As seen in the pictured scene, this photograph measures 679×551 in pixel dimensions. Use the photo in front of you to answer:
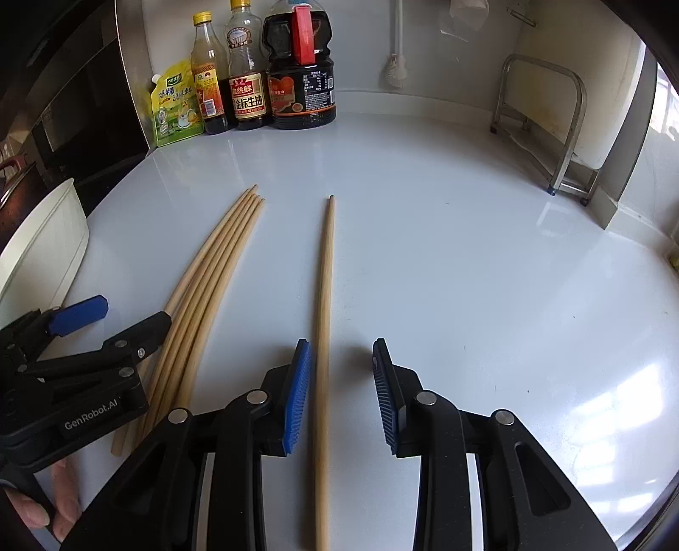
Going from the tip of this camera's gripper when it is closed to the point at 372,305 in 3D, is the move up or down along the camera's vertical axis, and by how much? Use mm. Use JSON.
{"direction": "up", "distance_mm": 27}

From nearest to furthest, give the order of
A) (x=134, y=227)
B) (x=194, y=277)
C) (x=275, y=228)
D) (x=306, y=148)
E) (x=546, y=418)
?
(x=546, y=418) → (x=194, y=277) → (x=275, y=228) → (x=134, y=227) → (x=306, y=148)

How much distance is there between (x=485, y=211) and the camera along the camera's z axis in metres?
0.20

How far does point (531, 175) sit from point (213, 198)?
1.282 feet

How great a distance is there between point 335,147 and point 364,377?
265 millimetres

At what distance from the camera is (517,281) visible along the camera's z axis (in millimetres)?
154

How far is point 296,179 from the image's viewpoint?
23.5 centimetres

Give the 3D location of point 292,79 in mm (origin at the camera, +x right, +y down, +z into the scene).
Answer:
(-66, -285, 264)

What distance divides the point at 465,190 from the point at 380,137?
14.9cm

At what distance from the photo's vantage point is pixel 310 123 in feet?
1.06

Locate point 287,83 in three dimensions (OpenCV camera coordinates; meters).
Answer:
(-0.073, -0.282, 0.269)

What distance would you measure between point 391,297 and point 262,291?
78mm

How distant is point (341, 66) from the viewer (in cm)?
32.0

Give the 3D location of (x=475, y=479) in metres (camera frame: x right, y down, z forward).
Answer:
(0.063, 0.089, 0.086)

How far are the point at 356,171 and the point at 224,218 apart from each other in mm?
133

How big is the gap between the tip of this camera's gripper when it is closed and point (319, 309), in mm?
33

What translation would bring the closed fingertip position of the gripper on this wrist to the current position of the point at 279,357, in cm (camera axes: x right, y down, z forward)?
(-3.3, -0.1, 0.1)

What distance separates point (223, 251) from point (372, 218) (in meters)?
0.11

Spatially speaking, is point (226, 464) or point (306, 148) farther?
point (306, 148)

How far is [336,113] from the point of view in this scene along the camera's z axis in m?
0.35

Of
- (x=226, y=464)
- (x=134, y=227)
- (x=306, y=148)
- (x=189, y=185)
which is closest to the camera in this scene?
(x=226, y=464)

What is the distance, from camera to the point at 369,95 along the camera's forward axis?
35.2 centimetres

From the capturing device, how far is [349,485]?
3.58 inches

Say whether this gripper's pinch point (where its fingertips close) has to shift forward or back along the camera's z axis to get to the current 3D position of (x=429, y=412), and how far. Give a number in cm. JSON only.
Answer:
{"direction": "back", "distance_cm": 6.1}

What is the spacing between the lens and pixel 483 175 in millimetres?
243

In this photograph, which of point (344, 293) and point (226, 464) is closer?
point (226, 464)

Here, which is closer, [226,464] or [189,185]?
[226,464]
